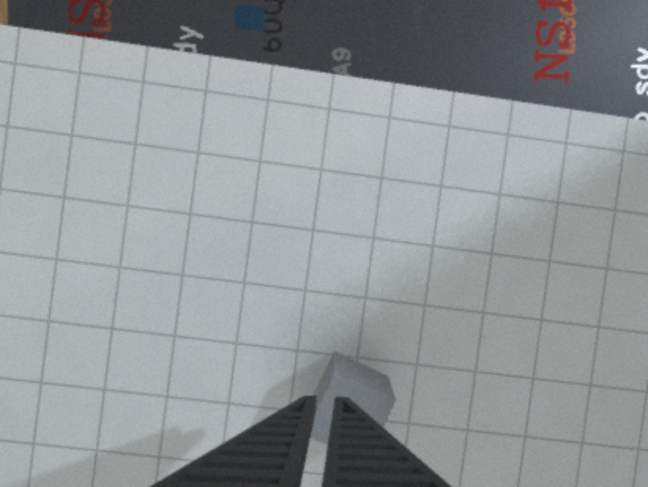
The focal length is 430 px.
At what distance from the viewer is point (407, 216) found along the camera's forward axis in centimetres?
21.1

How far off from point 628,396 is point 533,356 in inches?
2.11

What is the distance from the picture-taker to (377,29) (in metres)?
0.206

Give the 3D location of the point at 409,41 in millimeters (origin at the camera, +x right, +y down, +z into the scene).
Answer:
(42, -99, 206)

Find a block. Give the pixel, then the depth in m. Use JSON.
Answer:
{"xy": [355, 386], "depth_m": 0.186}

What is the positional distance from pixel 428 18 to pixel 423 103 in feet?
0.137

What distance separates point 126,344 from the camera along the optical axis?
0.717ft

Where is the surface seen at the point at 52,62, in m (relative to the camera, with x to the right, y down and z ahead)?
(-0.128, -0.086, 0.211)

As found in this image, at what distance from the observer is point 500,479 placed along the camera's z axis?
218 millimetres

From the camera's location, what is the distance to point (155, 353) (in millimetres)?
219

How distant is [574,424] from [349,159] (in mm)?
176

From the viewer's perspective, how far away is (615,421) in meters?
0.214

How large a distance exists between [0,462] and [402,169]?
0.240m

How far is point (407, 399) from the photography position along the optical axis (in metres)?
0.217

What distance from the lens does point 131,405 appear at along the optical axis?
0.221m
